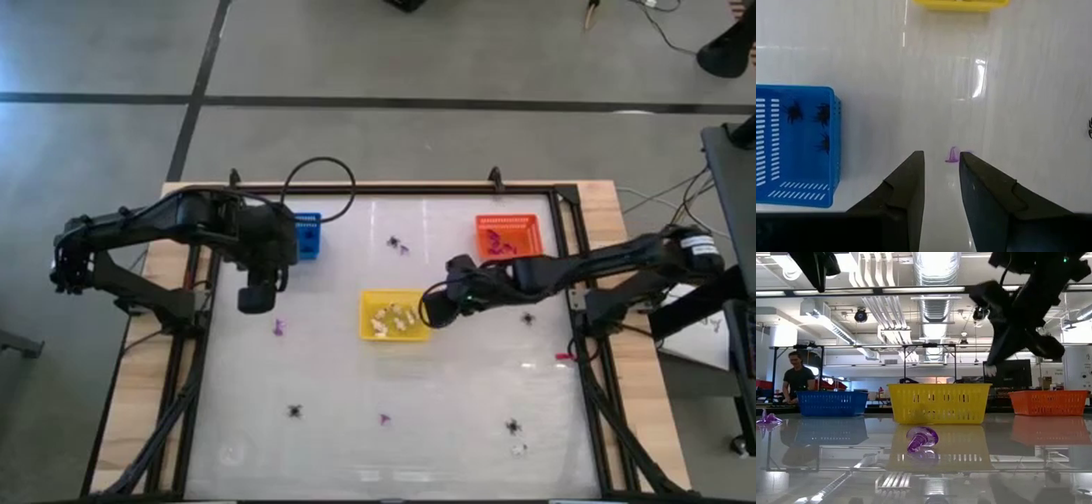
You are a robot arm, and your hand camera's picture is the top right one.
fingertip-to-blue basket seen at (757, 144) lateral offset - 0.225 m left
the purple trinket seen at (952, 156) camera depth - 0.346 m
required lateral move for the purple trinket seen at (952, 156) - right
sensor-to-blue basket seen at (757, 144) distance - 0.316 m
